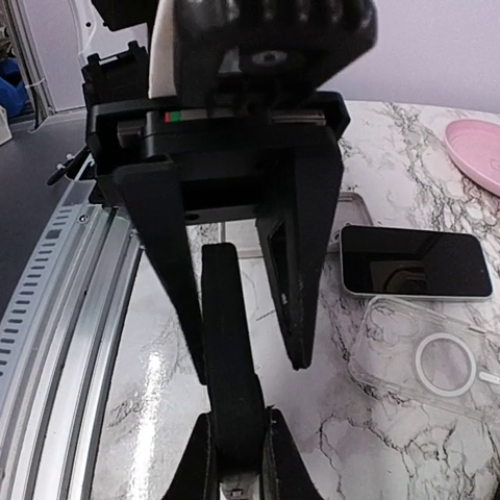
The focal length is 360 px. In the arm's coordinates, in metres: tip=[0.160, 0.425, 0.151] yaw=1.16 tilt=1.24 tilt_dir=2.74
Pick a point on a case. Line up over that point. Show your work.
Case: pixel (423, 354)
Spot straight below the gripper: (239, 429)
Error right in the picture ≈ 0.137 m
Error up in the picture ≈ 0.083 m
Picture right, in the arm's axes = (cos(yaw), sin(yaw)) = (cos(1.16), sin(1.16)) = (0.399, 0.917)
Picture up, in the arm's axes = (-sin(yaw), cos(yaw)) = (-0.917, 0.399)
Move = error right × picture right + error up × picture up = 0.137 × (0.399, 0.917) + 0.083 × (-0.917, 0.399) = (-0.021, 0.159) m
New position = tip + move = (0.160, 0.425) + (-0.021, 0.159) = (0.139, 0.584) m
Length of the move = √((-0.021)² + 0.159²) = 0.160 m
Lined up already (within 0.02 m)? 0.160 ≥ 0.02, so no
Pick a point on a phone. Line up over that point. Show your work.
Phone: pixel (385, 260)
Spot straight below the gripper: (239, 429)
Error right in the picture ≈ 0.124 m
Error up in the picture ≈ 0.166 m
Picture right, in the arm's axes = (cos(yaw), sin(yaw)) = (cos(1.16), sin(1.16)) = (0.399, 0.917)
Picture up, in the arm's axes = (-sin(yaw), cos(yaw)) = (-0.917, 0.399)
Move = error right × picture right + error up × picture up = 0.124 × (0.399, 0.917) + 0.166 × (-0.917, 0.399) = (-0.103, 0.180) m
New position = tip + move = (0.160, 0.425) + (-0.103, 0.180) = (0.057, 0.605) m
Length of the move = √((-0.103)² + 0.180²) = 0.207 m
Lined up already (within 0.02 m)? 0.207 ≥ 0.02, so no
